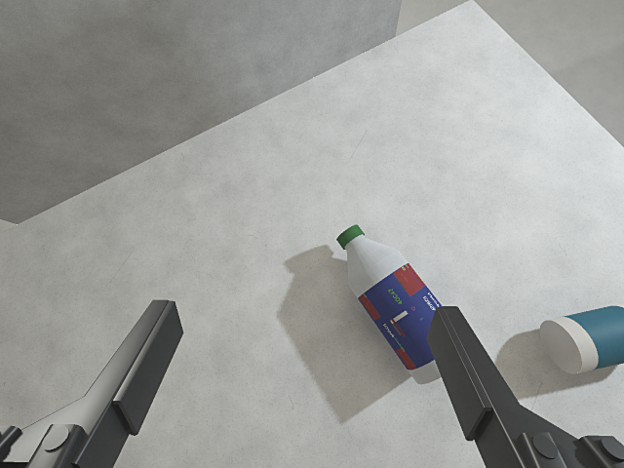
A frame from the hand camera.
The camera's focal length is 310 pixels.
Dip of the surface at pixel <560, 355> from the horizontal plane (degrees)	90
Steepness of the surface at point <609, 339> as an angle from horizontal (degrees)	2
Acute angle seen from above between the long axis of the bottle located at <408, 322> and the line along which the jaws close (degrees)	56
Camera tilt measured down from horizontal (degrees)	72
